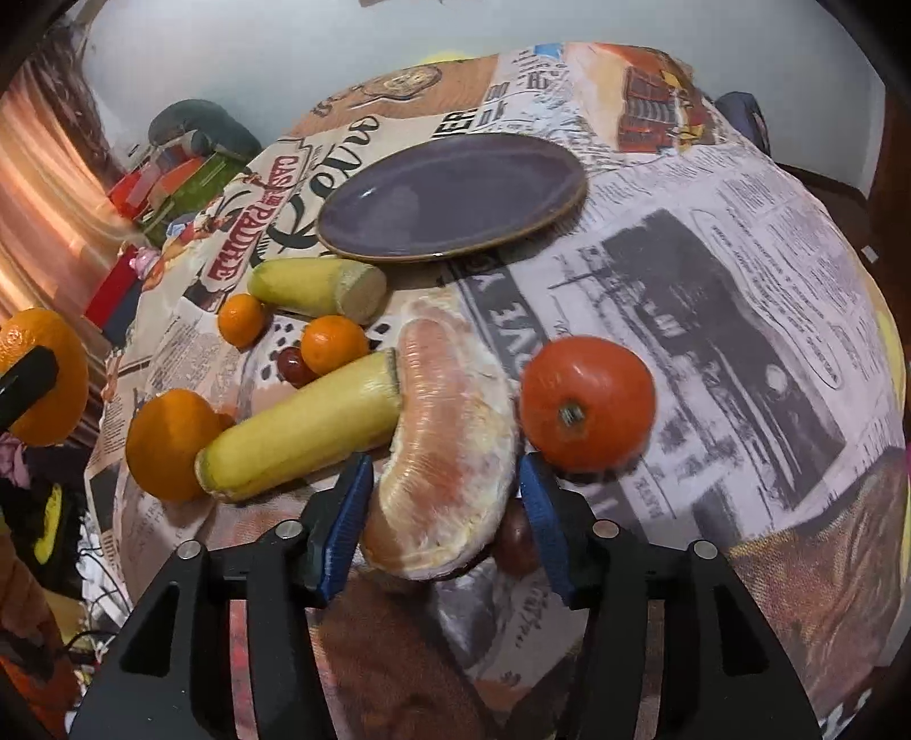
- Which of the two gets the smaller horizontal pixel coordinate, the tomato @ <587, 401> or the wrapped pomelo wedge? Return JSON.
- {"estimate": "the wrapped pomelo wedge"}
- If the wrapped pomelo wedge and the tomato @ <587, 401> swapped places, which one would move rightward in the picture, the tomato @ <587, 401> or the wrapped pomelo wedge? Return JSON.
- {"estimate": "the wrapped pomelo wedge"}
